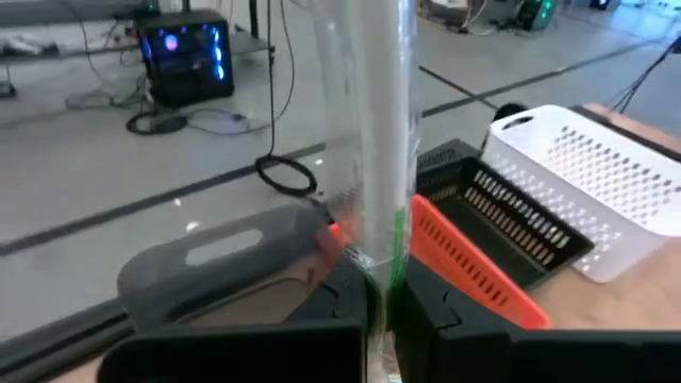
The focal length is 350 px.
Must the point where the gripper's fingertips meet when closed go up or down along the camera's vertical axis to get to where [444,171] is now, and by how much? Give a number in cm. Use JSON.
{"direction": "up", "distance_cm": 4.5}

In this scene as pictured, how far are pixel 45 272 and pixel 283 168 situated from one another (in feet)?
3.294

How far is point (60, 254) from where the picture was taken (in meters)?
1.295

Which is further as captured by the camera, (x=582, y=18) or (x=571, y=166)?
(x=582, y=18)

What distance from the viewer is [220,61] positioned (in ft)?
7.243

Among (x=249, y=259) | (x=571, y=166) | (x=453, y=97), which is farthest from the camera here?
(x=453, y=97)

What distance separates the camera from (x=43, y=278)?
1215 mm

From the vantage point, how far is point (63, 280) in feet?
3.992

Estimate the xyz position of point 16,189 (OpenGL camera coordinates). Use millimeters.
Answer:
(-1462, 23, -1525)

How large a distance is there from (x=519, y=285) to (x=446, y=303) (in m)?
0.310

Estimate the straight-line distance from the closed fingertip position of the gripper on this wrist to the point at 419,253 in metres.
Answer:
0.242

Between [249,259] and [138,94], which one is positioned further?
[138,94]

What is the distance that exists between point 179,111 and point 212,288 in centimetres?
215.8

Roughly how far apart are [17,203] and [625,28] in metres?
6.372

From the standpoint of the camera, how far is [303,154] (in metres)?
1.895

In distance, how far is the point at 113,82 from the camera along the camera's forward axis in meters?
2.301

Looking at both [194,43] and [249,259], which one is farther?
[194,43]

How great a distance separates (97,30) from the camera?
86.19 inches

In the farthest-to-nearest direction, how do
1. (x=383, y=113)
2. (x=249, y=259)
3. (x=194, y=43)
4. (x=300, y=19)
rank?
(x=300, y=19)
(x=194, y=43)
(x=249, y=259)
(x=383, y=113)

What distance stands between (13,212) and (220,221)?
855mm

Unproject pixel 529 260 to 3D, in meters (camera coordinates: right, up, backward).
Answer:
(0.192, -0.067, -0.353)

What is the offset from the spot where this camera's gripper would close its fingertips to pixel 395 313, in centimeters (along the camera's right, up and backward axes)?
(0.2, -0.9, 2.7)

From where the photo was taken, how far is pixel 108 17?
2029 millimetres

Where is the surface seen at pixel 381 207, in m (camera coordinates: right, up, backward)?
(0.009, -0.003, -0.082)

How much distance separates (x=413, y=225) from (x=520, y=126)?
0.209m

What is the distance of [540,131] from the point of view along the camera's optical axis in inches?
17.90

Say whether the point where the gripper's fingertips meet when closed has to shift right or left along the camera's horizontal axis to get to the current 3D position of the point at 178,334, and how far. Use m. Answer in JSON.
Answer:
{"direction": "left", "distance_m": 0.027}
